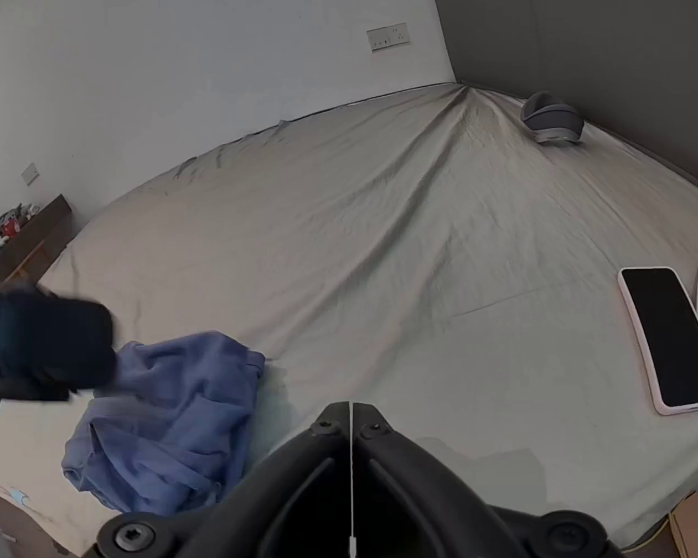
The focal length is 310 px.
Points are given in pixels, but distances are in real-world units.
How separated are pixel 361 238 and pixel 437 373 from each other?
0.220 meters

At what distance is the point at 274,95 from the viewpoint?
48.38 inches

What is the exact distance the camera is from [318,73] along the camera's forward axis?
46.55 inches

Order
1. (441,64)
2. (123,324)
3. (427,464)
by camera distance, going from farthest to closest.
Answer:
(441,64), (123,324), (427,464)

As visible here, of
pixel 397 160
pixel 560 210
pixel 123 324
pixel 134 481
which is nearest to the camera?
pixel 134 481

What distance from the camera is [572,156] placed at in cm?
42.2

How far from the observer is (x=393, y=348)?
0.882 feet

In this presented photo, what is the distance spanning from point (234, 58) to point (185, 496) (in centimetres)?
151.0

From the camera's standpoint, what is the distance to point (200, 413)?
0.194 metres

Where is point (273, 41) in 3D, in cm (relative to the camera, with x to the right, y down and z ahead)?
(-32.7, -101.9, 107.1)

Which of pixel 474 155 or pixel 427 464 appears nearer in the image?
pixel 427 464

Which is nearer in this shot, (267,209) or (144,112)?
(267,209)

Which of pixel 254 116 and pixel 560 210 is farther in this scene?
pixel 254 116

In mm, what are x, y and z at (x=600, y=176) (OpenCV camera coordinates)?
(381, -153, 358)

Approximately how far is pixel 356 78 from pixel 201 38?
0.729m

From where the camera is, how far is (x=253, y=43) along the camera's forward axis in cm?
106.7

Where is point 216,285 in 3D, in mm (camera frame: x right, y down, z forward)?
(-193, 9, 432)

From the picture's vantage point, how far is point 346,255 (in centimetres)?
39.1

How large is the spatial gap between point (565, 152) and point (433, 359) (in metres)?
0.462

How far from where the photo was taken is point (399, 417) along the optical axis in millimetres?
220

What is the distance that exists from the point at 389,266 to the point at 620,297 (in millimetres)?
246

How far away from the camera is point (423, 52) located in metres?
1.130

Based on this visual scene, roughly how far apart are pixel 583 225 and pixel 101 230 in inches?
58.90
